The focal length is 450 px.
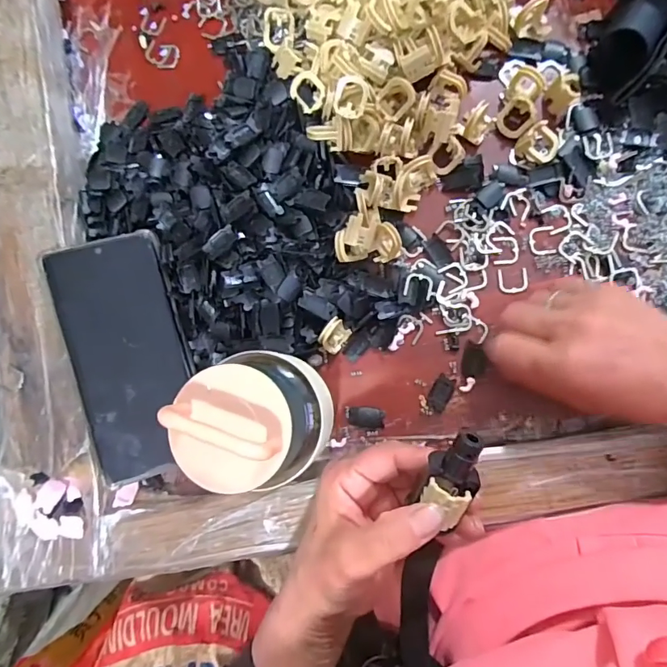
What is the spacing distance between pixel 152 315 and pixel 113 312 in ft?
0.080

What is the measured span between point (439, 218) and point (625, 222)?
12.1 centimetres

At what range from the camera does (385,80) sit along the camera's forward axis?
0.301 m

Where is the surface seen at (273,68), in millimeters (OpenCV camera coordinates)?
(-42, -185, 315)

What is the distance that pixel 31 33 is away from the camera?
0.328 metres

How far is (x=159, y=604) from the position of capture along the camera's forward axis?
66.3cm

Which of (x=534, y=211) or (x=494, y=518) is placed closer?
(x=494, y=518)

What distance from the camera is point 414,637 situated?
0.913ft

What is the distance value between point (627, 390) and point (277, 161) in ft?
0.823

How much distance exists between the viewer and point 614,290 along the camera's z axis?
0.250 meters

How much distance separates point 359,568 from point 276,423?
0.078 meters

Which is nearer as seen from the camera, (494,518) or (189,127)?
(494,518)

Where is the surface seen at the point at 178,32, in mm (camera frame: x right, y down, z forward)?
(-121, -235, 353)

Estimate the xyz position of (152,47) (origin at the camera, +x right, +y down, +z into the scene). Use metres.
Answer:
(-0.142, -0.225, 0.355)

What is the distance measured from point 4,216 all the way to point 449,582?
390mm

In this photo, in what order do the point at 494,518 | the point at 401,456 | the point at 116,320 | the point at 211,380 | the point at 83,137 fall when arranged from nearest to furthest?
1. the point at 211,380
2. the point at 401,456
3. the point at 494,518
4. the point at 116,320
5. the point at 83,137

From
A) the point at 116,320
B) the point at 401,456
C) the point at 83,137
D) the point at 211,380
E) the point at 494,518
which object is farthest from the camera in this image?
the point at 83,137

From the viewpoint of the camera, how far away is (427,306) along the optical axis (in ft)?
1.009

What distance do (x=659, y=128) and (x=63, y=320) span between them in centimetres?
40.9

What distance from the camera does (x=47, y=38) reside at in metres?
0.336

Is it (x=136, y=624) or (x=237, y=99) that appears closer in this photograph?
(x=237, y=99)

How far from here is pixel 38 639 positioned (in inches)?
16.72

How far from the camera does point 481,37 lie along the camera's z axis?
0.979 ft
